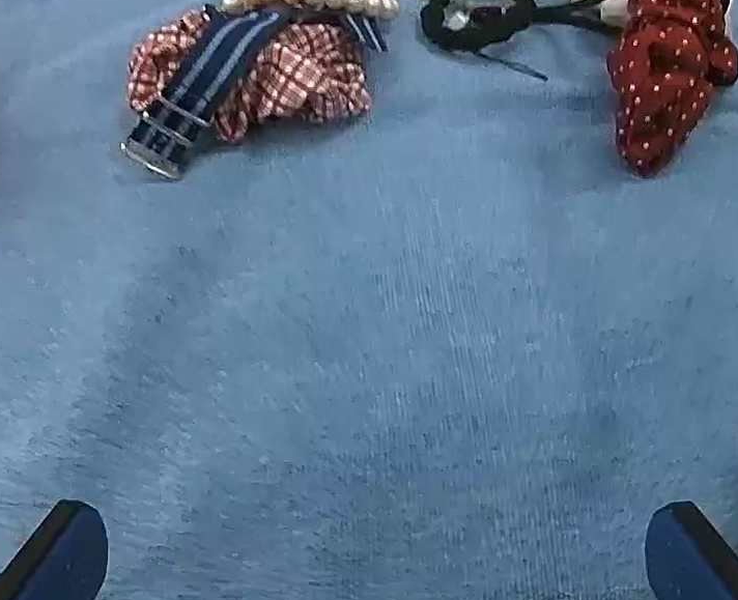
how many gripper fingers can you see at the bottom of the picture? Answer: there are two gripper fingers.
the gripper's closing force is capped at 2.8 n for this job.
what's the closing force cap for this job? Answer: the closing force is capped at 2.8 n.
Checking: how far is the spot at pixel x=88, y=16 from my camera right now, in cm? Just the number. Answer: 27.5
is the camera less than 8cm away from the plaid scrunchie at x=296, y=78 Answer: no
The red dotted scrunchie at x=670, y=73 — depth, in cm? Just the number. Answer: 18.8
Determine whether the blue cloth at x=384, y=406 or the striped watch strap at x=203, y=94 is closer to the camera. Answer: blue cloth
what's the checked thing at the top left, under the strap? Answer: a plaid scrunchie
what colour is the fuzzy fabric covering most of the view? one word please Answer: blue
